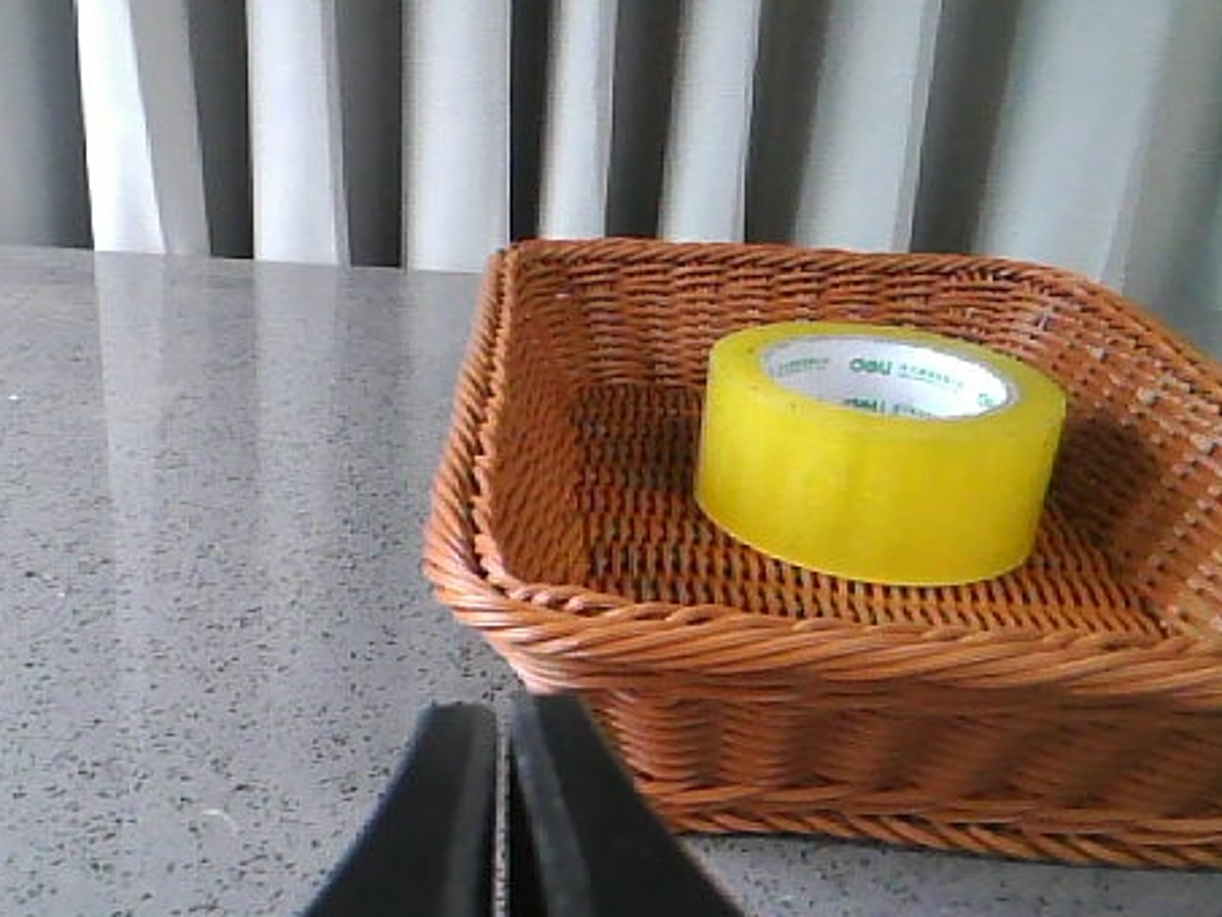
[request] is the tape at pixel (869,451) thinner than 17 cm across
Write 1 for yes and 0 for no.
[reply] 1
[request] how far apart the basket at pixel (1164,694) and the tape at pixel (869,451)
[reply] Approx. 14.4 cm
[request] Depth comparison between the tape at pixel (869,451) and the basket at pixel (1164,694): which is farther?
[reply] The tape
